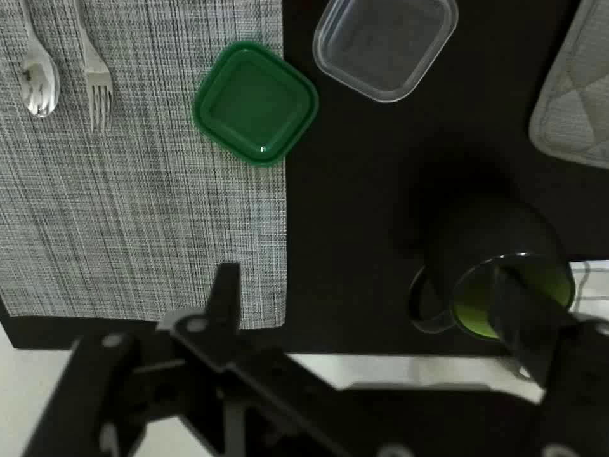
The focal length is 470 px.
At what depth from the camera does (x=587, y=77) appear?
37.1 cm

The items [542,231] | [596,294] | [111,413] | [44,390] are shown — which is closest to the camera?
[111,413]

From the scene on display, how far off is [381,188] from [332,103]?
0.301 feet

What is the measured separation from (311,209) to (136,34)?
21.2cm

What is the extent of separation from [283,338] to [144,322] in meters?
0.165

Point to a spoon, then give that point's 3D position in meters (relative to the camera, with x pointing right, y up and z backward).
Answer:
(40, 79), at (-0.220, 0.125, -0.376)

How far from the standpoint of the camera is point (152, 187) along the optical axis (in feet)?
1.439

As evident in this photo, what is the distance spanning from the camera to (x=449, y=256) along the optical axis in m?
0.378

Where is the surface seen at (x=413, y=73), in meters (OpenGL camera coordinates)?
(0.086, 0.123, -0.376)

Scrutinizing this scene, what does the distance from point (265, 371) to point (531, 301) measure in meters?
0.088

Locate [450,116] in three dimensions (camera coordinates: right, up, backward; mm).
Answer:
(120, 93, -395)

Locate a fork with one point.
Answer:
[98,89]

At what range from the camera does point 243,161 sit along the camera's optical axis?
41.2cm

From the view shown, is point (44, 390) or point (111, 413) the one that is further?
point (44, 390)

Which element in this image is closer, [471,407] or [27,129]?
[471,407]

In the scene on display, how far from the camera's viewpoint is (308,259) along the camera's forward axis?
479mm

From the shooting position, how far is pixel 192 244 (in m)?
0.473

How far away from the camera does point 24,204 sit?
454 millimetres

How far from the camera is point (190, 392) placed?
0.116 m
